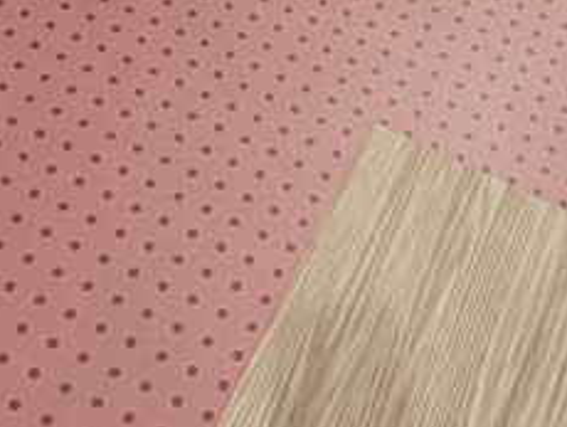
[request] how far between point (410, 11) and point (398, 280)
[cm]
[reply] 14.8 cm
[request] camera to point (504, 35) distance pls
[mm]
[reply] 359 mm
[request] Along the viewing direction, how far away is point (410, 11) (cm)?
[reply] 35.8 cm
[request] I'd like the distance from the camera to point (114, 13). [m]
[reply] 0.334 m
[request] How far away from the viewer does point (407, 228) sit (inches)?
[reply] 11.8 in
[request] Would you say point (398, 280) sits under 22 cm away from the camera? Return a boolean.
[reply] False
